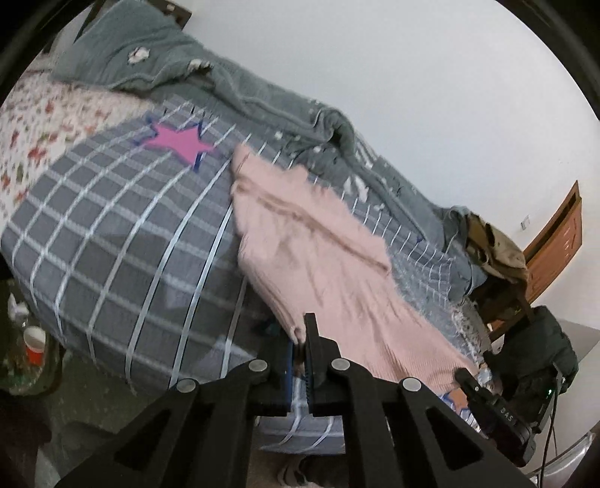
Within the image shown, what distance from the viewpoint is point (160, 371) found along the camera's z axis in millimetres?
152

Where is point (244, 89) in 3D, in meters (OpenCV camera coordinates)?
(-0.137, -0.449, 0.474)

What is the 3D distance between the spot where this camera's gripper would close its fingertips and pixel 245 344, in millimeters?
97

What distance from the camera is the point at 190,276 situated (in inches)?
7.97

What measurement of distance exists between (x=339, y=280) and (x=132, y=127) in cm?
42.1

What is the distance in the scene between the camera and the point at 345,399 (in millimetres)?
65

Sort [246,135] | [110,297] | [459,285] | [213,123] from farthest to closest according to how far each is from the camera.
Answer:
[459,285] > [246,135] > [213,123] > [110,297]

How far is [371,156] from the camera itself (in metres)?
0.718

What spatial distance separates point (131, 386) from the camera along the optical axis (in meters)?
0.147

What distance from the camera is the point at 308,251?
31.8 cm

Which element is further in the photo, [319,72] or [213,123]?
[319,72]

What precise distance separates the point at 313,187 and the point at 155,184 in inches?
15.32

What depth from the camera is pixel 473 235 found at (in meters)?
0.677

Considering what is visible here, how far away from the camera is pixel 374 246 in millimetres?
492

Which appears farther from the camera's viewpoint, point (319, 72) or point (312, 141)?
point (319, 72)

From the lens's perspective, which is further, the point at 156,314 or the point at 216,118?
the point at 216,118

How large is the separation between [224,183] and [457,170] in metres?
1.167

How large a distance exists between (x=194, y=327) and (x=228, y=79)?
57.3cm

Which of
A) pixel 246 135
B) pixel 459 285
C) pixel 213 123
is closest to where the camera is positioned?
pixel 213 123

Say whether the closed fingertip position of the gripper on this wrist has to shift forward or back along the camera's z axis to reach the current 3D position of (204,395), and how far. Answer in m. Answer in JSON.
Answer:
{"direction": "back", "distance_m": 0.068}

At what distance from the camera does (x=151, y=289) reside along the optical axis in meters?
0.177

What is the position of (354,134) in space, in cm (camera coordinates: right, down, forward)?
(16.7, -36.6, 58.1)

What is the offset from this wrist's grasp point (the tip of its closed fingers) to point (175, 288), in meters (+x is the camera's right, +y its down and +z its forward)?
(-0.111, -0.009, 0.059)

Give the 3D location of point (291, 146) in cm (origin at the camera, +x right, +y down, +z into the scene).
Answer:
(-1.3, -30.3, 55.9)

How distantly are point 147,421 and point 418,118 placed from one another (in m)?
1.187

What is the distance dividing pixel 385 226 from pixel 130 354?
2.225 feet

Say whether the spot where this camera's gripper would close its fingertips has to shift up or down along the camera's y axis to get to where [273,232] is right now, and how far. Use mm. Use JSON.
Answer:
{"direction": "up", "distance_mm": 73}
